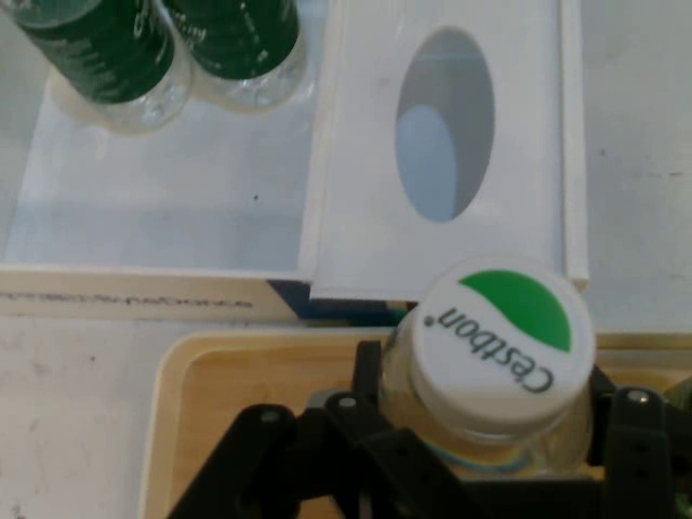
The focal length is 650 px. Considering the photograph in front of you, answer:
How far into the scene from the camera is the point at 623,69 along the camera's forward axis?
34.6 cm

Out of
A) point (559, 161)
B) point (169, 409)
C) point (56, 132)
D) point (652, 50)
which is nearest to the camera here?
point (559, 161)

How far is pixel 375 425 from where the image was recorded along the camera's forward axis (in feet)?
0.415

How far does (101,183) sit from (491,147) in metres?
0.228

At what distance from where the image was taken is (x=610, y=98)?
0.342m

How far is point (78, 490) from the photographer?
12.70 inches

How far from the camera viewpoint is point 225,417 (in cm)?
31.7

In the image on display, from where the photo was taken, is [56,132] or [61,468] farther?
[56,132]

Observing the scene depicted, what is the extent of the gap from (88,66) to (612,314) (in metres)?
0.274

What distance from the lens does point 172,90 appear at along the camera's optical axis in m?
0.362

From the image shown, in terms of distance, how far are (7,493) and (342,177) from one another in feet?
0.765

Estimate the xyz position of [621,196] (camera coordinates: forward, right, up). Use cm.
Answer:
(32.5, 13.5, 3.1)

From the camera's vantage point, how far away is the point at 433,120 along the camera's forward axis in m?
0.324

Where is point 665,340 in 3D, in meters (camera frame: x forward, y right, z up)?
(0.296, 0.143, -0.037)

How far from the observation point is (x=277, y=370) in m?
0.321

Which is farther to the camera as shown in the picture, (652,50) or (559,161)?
(652,50)

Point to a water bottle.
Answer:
(492, 374)

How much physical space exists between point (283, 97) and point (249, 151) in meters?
0.036
